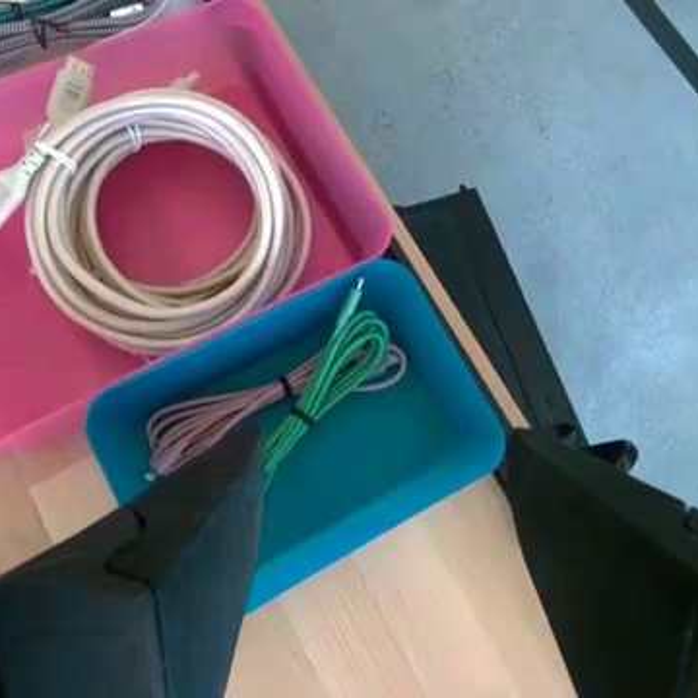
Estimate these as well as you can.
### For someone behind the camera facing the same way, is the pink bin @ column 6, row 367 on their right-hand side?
no

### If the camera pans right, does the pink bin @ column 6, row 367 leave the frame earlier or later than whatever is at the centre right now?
earlier

